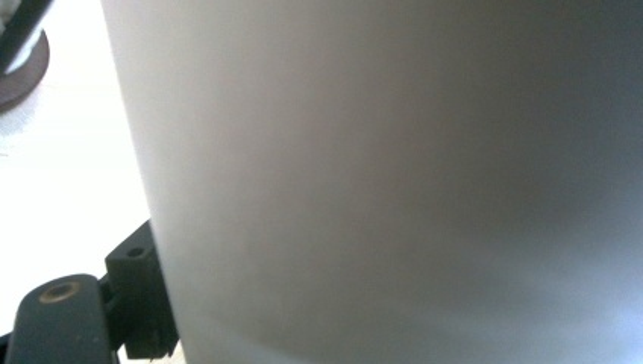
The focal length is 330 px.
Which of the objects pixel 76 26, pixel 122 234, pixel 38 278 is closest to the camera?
pixel 38 278

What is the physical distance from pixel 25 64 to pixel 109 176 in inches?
2.56

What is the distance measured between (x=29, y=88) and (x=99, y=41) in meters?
0.07

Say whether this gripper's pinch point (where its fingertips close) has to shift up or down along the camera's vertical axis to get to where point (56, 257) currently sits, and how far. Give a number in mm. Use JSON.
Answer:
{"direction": "down", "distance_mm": 26}

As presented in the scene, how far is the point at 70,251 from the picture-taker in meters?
0.15

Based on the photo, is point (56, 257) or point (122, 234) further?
point (122, 234)

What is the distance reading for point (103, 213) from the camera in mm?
171

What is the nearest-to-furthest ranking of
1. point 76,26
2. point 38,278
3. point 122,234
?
point 38,278, point 122,234, point 76,26

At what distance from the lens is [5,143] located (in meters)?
0.15

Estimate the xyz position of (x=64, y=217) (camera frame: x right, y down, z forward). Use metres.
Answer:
(-0.123, 0.017, 0.156)

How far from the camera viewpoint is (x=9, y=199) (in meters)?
0.14

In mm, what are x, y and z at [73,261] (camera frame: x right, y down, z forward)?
(-115, 37, 151)

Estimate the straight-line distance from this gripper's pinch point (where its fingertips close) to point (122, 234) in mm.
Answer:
132

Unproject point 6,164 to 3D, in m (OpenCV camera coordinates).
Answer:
(-0.141, -0.008, 0.147)

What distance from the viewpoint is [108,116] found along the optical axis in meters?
0.20

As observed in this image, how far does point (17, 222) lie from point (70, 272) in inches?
1.19

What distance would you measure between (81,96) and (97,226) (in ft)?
0.26

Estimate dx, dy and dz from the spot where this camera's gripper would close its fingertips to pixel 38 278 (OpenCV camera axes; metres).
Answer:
(-0.130, 0.033, 0.025)

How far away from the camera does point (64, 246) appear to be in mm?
151

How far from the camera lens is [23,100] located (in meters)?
0.16

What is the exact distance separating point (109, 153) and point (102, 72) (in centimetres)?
5.9

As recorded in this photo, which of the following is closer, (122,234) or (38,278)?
(38,278)

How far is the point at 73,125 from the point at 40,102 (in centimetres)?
1.7

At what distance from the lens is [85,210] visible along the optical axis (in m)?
0.17

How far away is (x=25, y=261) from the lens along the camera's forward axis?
0.14 meters
